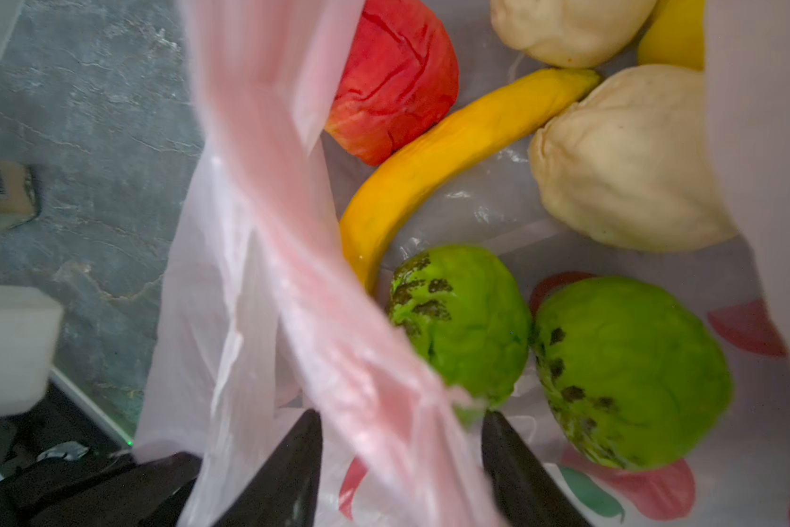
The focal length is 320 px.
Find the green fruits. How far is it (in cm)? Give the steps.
Pixel: (459, 323)
Edges: (420, 253), (513, 386)
Span in pixels = √((513 − 420)² + (386 − 253)²) = 162 px
Actual span ≈ 6.6 cm
Depth = focal length × actual span ÷ span in pixels = 320 × 6.6 ÷ 162 = 13.0 cm
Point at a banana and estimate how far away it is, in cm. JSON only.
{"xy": [459, 147], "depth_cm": 15.7}
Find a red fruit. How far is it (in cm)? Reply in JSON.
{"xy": [396, 72], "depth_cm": 13.2}
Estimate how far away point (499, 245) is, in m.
0.180
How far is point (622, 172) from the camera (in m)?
0.117
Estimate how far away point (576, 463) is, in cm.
17.1
